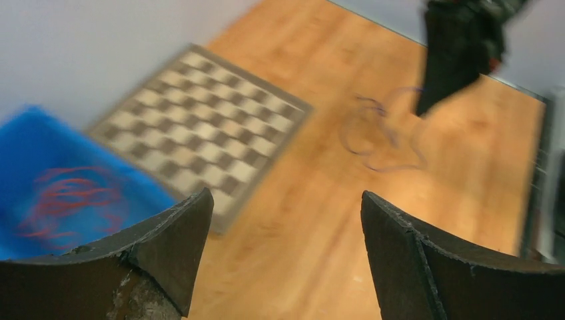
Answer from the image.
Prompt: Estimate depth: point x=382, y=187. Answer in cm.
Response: Point x=382, y=187 sits about 50.5 cm away.

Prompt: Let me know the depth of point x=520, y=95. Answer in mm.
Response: Roughly 667 mm.

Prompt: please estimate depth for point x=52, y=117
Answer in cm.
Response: That's 37.3 cm.

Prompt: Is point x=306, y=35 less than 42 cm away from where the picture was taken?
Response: No

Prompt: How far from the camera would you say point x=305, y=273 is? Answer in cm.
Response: Roughly 42.2 cm.

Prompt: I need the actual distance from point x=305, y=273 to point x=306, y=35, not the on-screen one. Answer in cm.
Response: My estimate is 52.8 cm.

